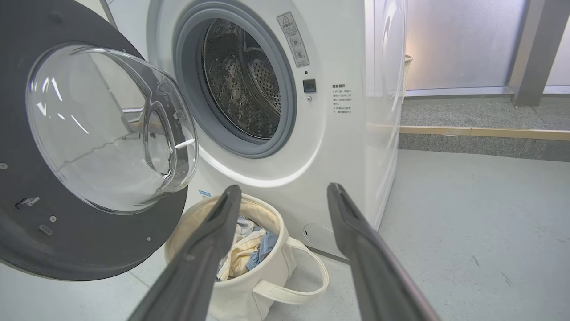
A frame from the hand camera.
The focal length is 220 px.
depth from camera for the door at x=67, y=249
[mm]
281 mm.
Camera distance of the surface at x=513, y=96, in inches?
35.6 in.
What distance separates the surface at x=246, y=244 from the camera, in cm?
48.4 cm.
